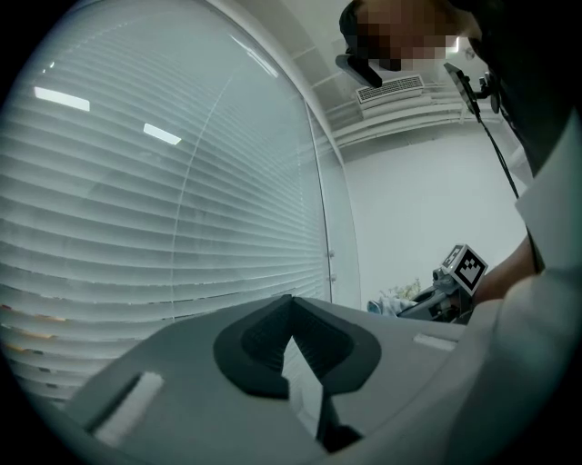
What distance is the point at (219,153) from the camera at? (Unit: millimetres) 232 millimetres.
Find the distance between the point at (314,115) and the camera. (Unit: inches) About 39.7 inches from the camera.
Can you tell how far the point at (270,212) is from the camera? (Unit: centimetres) It's roughly 34.0 centimetres from the lens.
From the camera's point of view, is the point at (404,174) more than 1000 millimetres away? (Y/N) Y
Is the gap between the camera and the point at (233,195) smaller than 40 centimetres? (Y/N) Y
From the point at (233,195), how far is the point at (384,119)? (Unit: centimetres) It comes to 217.5 centimetres.
